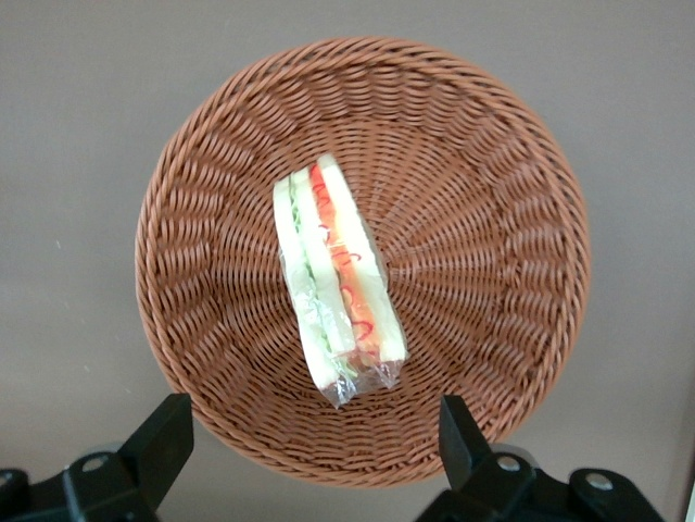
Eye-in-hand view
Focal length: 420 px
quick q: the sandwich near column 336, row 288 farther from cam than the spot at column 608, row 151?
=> Nope.
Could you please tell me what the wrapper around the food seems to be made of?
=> It seems to be made of clear plastic film.
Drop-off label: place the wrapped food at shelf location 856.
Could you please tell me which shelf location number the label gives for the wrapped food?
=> Shelf location 856
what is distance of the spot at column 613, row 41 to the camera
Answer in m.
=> About 0.304 m.
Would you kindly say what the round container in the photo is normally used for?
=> It is normally used for holding or carrying items such as food.
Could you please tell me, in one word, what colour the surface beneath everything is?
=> Grey
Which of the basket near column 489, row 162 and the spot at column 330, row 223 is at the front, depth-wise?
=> The spot at column 330, row 223.
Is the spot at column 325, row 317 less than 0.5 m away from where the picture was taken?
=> Yep.
